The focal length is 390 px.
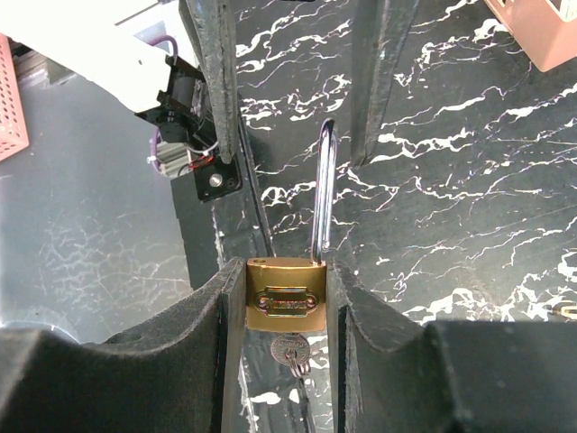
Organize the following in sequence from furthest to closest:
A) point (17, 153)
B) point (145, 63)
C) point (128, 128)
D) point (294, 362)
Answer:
point (17, 153) → point (128, 128) → point (145, 63) → point (294, 362)

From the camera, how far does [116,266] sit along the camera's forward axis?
0.60 metres

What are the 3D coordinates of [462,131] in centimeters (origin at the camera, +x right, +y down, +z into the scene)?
(21.6, -10.5, 47.2)

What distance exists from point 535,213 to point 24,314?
75.3 cm

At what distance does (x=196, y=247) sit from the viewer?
55.8cm

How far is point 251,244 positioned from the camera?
533mm

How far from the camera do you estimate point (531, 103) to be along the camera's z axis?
45.3cm

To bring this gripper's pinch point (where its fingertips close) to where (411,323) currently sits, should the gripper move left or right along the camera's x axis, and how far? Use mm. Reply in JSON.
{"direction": "right", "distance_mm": 27}

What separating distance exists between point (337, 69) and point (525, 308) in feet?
1.27

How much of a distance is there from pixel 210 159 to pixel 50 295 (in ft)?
1.12

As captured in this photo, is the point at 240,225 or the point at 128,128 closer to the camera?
the point at 240,225

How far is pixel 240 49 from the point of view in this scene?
0.62 metres

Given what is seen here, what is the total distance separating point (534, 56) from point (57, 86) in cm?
79.0

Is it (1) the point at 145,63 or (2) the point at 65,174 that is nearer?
(1) the point at 145,63

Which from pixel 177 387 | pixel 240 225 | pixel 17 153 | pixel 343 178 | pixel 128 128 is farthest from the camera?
pixel 17 153

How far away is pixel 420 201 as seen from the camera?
469 millimetres

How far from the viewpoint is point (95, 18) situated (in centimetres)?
39.0

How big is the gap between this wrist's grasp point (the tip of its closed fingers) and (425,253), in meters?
0.34

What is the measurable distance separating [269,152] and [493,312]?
34.9cm

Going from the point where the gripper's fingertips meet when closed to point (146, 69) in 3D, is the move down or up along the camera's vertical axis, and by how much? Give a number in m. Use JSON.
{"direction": "up", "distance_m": 0.180}

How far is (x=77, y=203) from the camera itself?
66.2 centimetres

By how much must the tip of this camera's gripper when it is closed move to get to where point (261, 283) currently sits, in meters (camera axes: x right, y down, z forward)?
(-0.009, 0.005, -0.007)

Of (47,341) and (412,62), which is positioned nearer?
(47,341)

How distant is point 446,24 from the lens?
1.688 ft

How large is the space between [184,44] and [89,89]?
20.0 centimetres

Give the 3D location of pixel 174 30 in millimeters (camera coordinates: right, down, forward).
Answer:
(-196, -320, 682)

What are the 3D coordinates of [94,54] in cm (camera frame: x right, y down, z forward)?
(-19.1, -16.0, 39.4)
